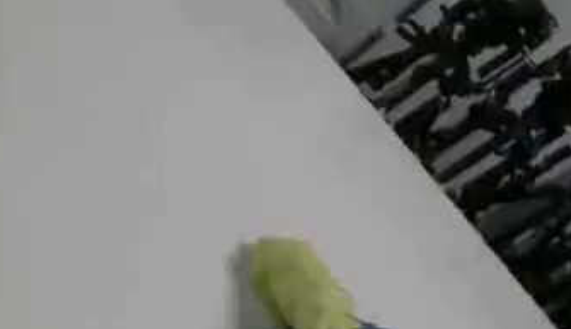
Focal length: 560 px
Question: For this image, determine the depth of point (466, 149).
Answer: 4.5 ft

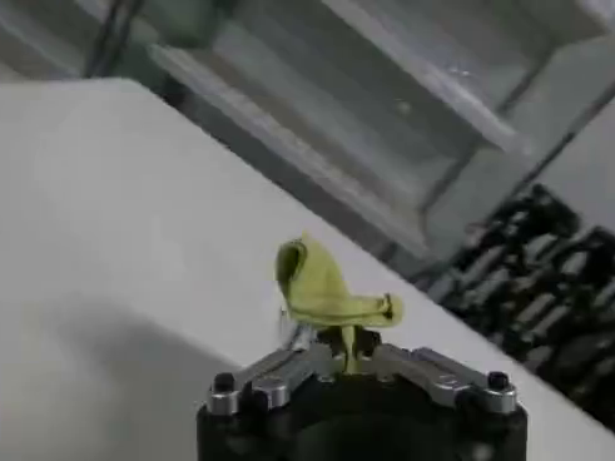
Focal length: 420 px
Question: For this image, determine the depth of point (79, 422).
Answer: 0.7 ft

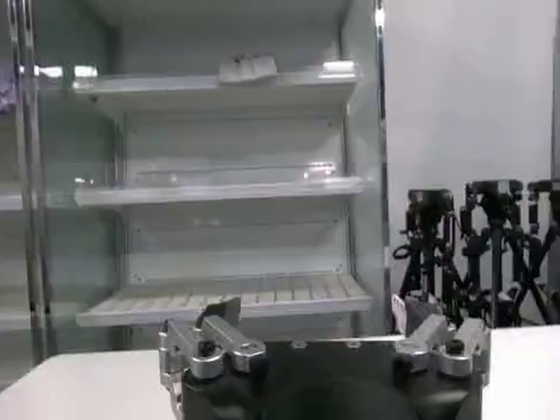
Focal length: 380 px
Question: For this image, determine the depth of point (469, 232).
Answer: 4.2 ft

